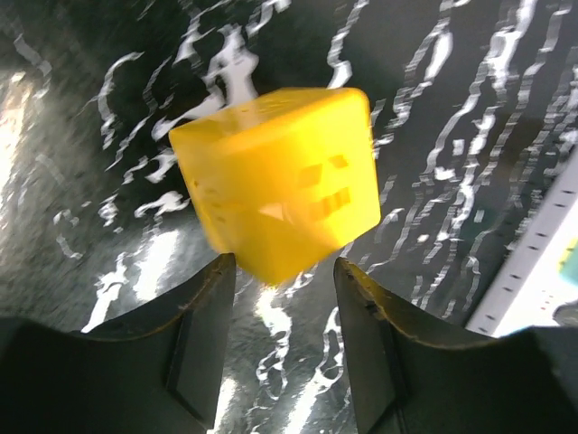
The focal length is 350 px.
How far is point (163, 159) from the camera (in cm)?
16.1
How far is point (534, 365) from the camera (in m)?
0.036
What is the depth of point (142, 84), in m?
0.148
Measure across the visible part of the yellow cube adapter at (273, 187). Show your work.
True span ≈ 7.8 cm
Edge pixels: (199, 216), (371, 150)
Apparent span = √((371 − 199)² + (216 − 150)²) = 184 px
